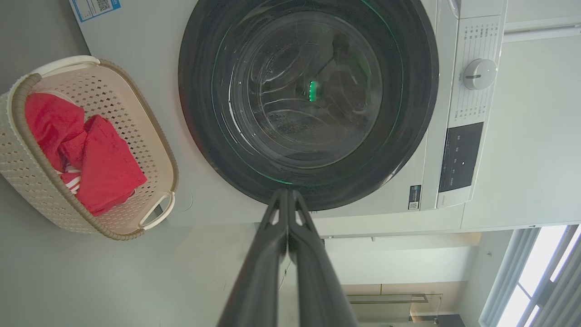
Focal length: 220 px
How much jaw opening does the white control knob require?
Somewhere near 62 millimetres.
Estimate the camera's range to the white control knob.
The depth is 407 millimetres.
